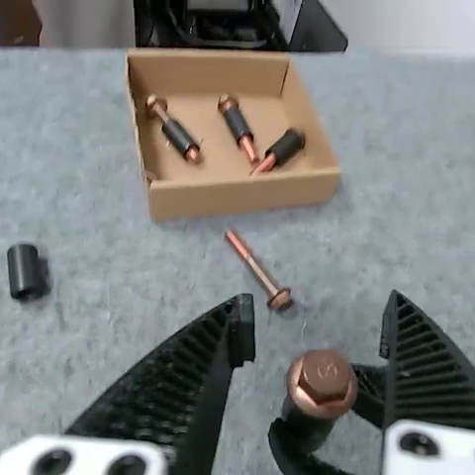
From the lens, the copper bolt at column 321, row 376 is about 137 millimeters away.
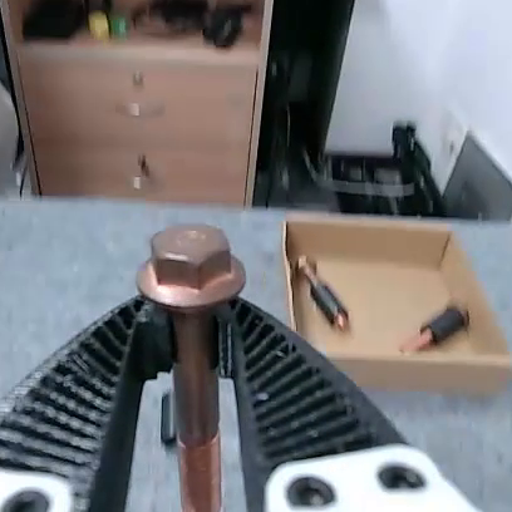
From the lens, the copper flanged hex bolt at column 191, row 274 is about 117 millimeters away.
